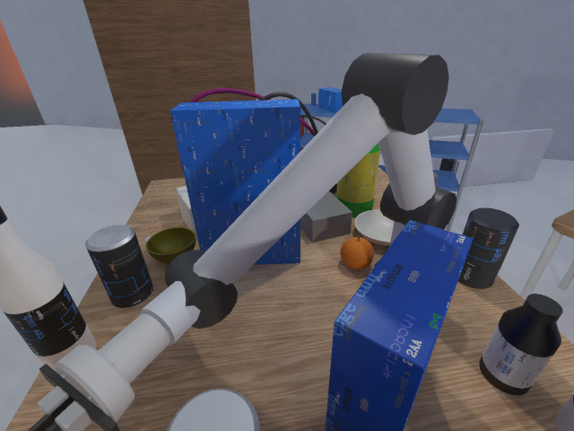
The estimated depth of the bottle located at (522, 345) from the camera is 32.0 centimeters.
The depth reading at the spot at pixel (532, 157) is 215.3 centimeters.
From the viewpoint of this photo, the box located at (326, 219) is 60.5 centimeters away.
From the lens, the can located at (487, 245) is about 45.5 centimeters away.
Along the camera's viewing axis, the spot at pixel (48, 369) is 27.3 centimeters out.
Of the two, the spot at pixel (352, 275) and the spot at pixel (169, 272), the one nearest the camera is the spot at pixel (169, 272).
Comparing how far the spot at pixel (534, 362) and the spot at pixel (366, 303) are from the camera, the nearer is the spot at pixel (366, 303).
